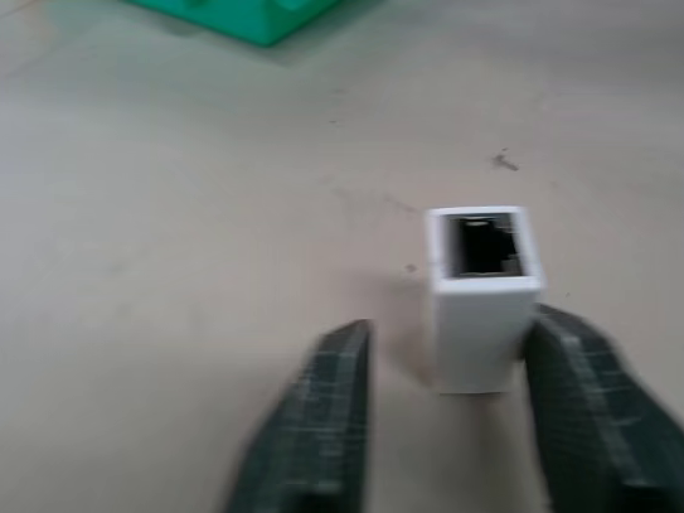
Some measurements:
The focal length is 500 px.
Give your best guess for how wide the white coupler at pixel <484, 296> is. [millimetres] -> Something like 19 mm.
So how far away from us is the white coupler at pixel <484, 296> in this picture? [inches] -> About 3.2 in.
